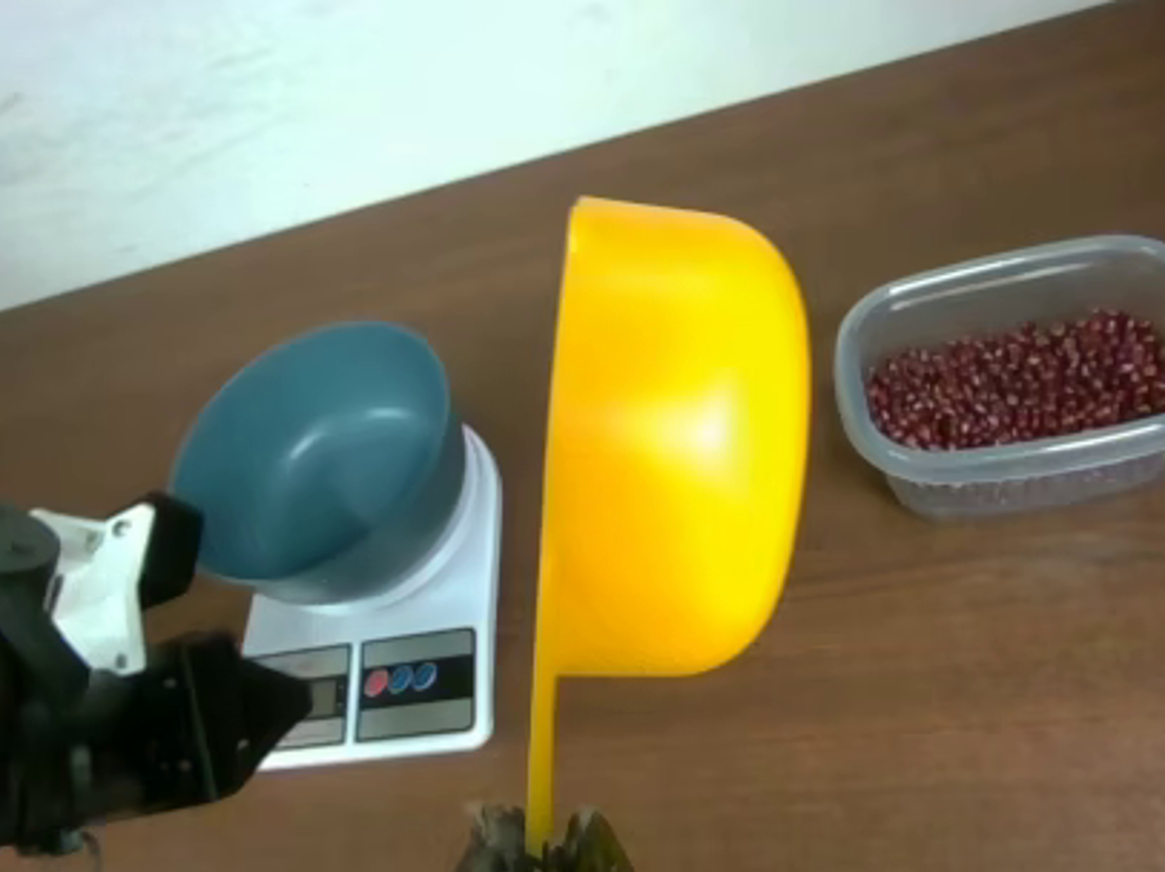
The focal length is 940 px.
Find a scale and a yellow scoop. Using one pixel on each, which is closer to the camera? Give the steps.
Scale: at (388, 649), depth ≈ 50.7 cm
Yellow scoop: at (675, 425), depth ≈ 9.4 cm
Depths: 9.4 < 50.7
Closer to the camera: yellow scoop
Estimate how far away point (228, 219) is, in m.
0.800
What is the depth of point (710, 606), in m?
0.099
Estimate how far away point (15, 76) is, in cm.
69.5
